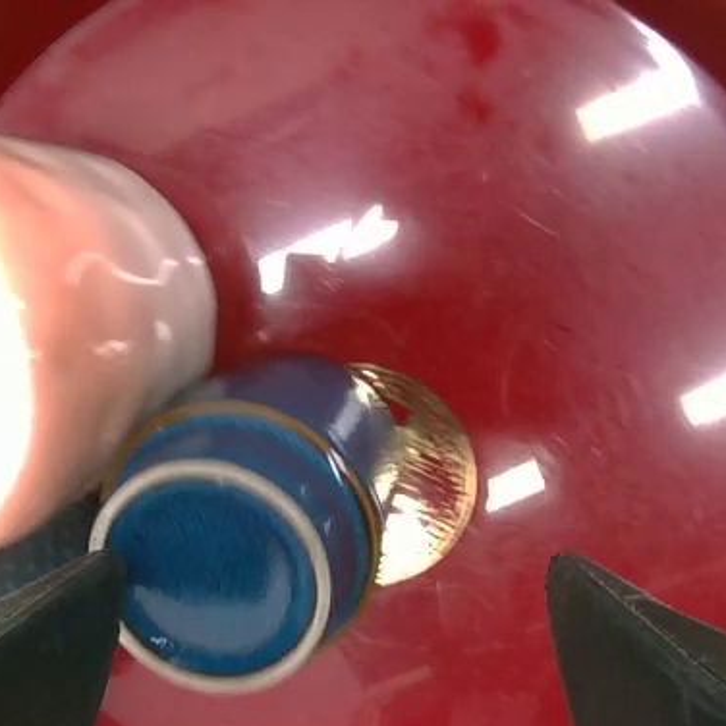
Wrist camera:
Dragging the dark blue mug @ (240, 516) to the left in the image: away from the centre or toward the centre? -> away from the centre
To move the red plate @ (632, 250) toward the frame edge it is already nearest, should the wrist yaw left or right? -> left
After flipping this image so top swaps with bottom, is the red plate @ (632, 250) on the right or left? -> right
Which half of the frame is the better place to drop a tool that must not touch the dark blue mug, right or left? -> right
